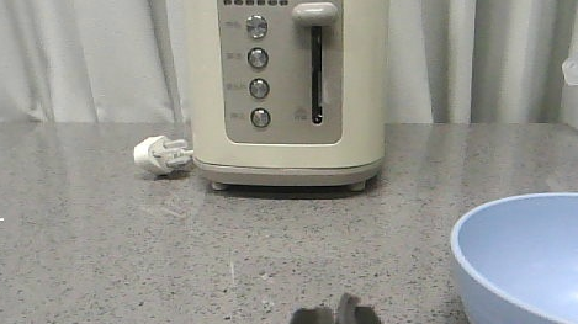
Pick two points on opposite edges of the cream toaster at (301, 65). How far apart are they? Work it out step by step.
Physical span: about 13.9 cm
Edges: (189, 65), (385, 65)
Apparent span = 385 - 189 = 196 px
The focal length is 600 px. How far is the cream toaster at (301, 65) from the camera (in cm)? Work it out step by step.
Distance from the camera = focal length * physical span / apparent span = 600 * 13.9 / 196 = 42.6 cm
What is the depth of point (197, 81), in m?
0.430
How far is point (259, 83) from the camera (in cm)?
41.8
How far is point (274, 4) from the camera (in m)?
0.399
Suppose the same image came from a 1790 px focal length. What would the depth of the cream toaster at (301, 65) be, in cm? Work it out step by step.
Distance from the camera = focal length * physical span / apparent span = 1790 * 13.9 / 196 = 126.9 cm
